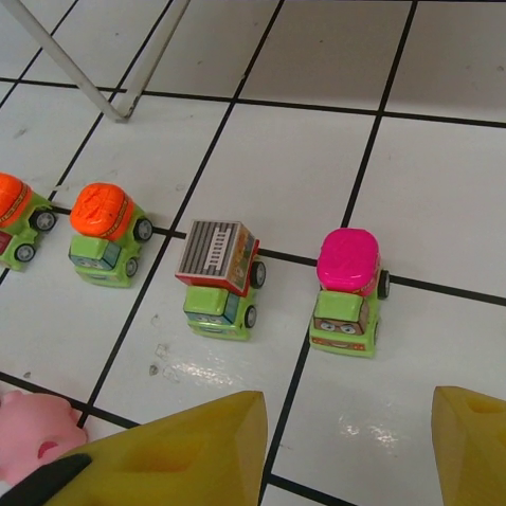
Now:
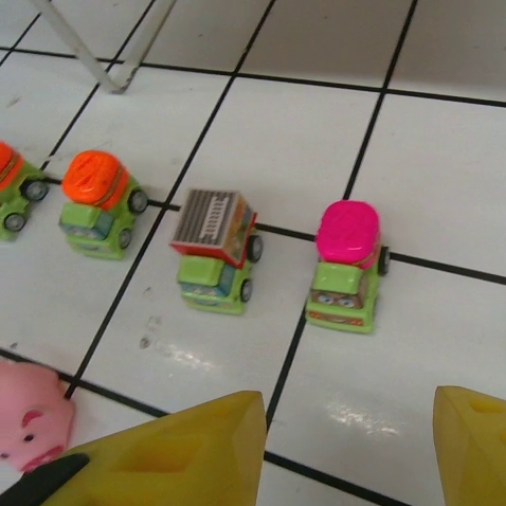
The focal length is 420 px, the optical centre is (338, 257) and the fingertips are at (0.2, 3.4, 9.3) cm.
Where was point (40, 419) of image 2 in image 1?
[54, 449]
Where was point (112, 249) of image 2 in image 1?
[120, 278]
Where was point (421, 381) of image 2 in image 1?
[423, 402]
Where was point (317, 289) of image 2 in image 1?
[319, 317]
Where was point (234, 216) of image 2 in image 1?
[236, 247]
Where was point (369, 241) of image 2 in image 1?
[369, 269]
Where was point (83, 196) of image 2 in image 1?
[90, 228]
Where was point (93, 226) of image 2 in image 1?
[101, 257]
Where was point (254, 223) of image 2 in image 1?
[257, 250]
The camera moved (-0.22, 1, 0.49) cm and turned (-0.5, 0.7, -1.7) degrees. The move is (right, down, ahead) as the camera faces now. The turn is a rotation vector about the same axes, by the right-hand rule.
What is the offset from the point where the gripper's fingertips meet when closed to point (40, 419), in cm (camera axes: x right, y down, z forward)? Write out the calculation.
In image 1: (54, 449)
Lens distortion: small
Without the rotation = (54, 449) rotated by (0.5, -0.7, 1.7) degrees = (42, 438)
Disparity in y = 438 - 419 = 19 px
Pixels from centre = 438 - 257 = 181 px
Depth = (focal length * move down - pixels from centre * move ahead) / disparity = (420 * 1 - 181 * 0.49) / 19 = (420 - 88.69) / 19 = 331.31 / 19 = 17.4 cm
Right of the camera: about -12.5 cm
Down from the camera: about 6.8 cm
From the fingertips = (right, down, depth) - fingertips = (-12.5, 6.8, 17.4) - (0.2, 3.4, 9.3) = (-12.7, 3.4, 8.1) cm
If I closed now, would that point be between the fingertips? no
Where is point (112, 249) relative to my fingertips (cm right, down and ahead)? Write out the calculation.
In image 1: (120, 278)
Lens distortion: small
Without the rotation = (120, 278) rotated by (0.5, -0.7, 1.7) degrees = (113, 268)
Disparity in y = 268 - 249 = 19 px
Pixels from centre = 268 - 257 = 11 px
Depth = (focal length * move down - pixels from centre * move ahead) / disparity = (420 * 1 - 11 * 0.49) / 19 = (420 - 5.39) / 19 = 414.61 / 19 = 21.8 cm
Right of the camera = (x - centre x) * depth / focal length = (112 - 338) * 21.8 / 420 = -11.7 cm
Down from the camera = (y - centre y) * depth / focal length = (249 - 257) * 21.8 / 420 = -0.4 cm
From the fingertips = (right, down, depth) - fingertips = (-11.7, -0.4, 21.8) - (0.2, 3.4, 9.3) = (-11.9, -3.8, 12.5) cm
If I closed now, would that point be between the fingertips? no
